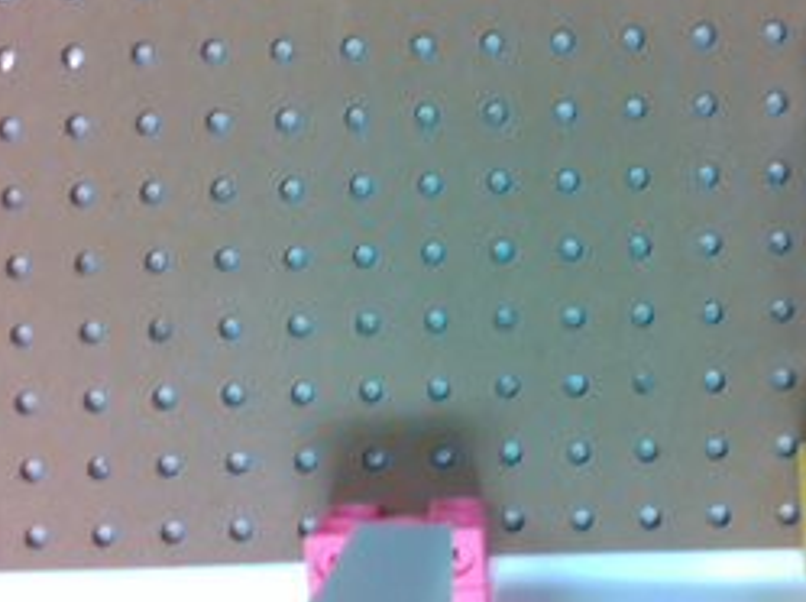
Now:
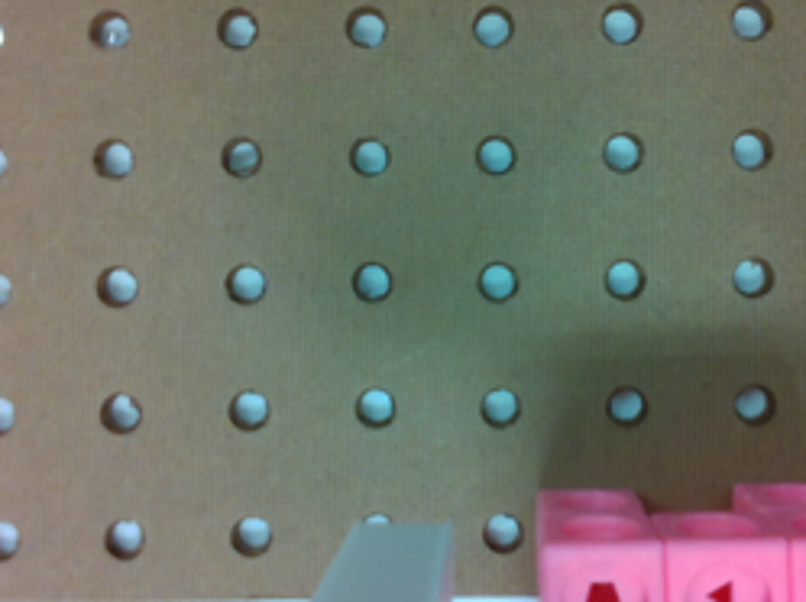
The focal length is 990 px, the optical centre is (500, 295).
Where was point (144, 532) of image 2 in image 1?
[113, 531]
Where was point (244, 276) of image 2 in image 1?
[163, 393]
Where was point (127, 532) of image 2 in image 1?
[104, 531]
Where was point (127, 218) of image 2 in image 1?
[99, 363]
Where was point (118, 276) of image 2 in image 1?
[94, 394]
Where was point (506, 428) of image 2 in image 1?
[309, 472]
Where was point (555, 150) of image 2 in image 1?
[330, 322]
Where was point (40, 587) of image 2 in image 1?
[58, 562]
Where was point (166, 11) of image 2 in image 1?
[117, 251]
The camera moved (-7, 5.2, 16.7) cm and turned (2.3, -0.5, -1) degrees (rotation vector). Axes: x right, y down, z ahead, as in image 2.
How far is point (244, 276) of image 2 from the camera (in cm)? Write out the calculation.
Same point in image 1: (163, 393)
Lens distortion: small
Without the rotation = (163, 393) rotated by (-2.3, 0.5, 1) degrees = (169, 427)
Disparity in y = 427 - 276 = 151 px
Pixels from centre = 427 - 295 = 132 px
Depth = (focal length · move down - pixels from centre · move ahead) / disparity = (990 · 5.2 - 132 · 16.7) / 151 = (5148 - 2204.4) / 151 = 2943.6 / 151 = 19.5 cm
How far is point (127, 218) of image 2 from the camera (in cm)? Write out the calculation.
Same point in image 1: (99, 363)
Lens distortion: small
Without the rotation = (99, 363) rotated by (-2.3, 0.5, 1) degrees = (106, 396)
Disparity in y = 396 - 218 = 178 px
Pixels from centre = 396 - 295 = 101 px
Depth = (focal length · move down - pixels from centre · move ahead) / disparity = (990 · 5.2 - 101 · 16.7) / 178 = (5148 - 1686.7) / 178 = 3461.3 / 178 = 19.4 cm
